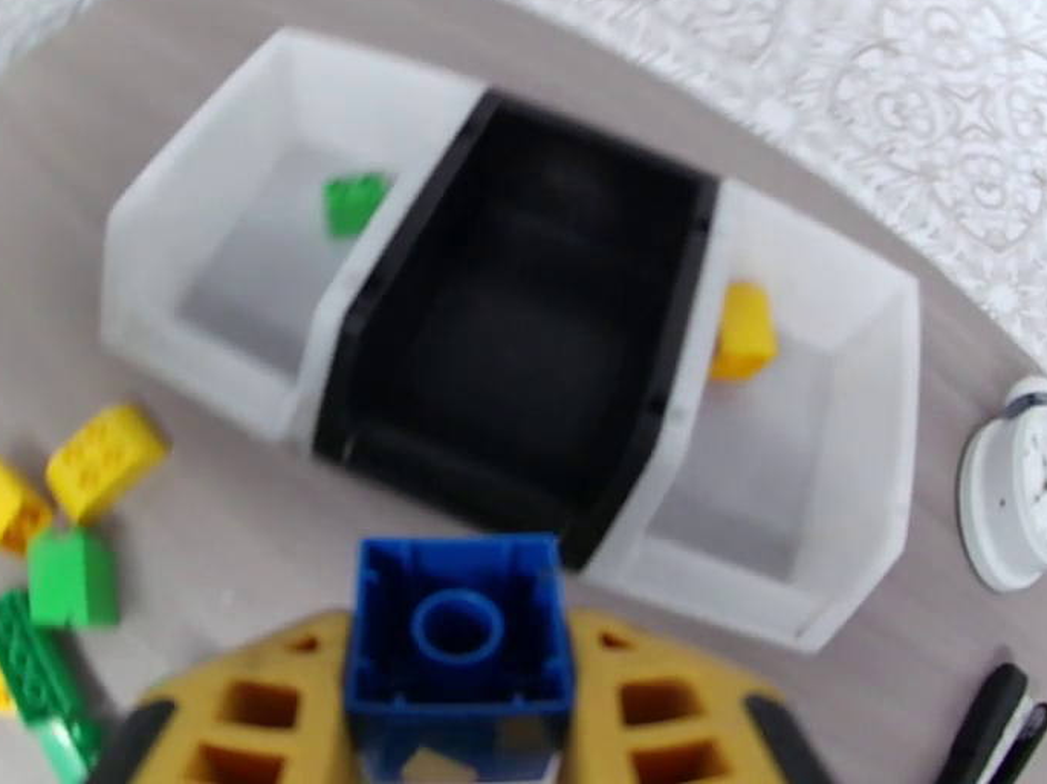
Tell me the width of the black container in the real world.
=> 11.8cm
Could you estimate how far the yellow lego located at (x=116, y=447) is from the camera?
=> 25.7cm
Say the depth of the blue lego located at (x=460, y=659).
=> 8.0cm
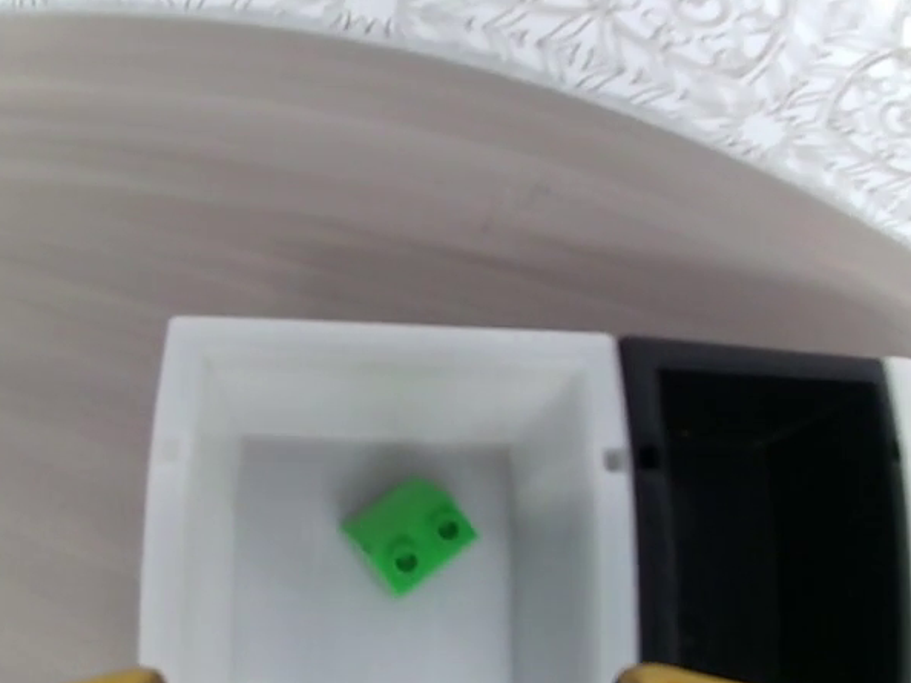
Tell me the width of the small green brick in the real world.
=> 3.2cm
Could you estimate how far the small green brick is from the camera?
=> 19.5cm
Say the depth of the black bin.
=> 23.8cm
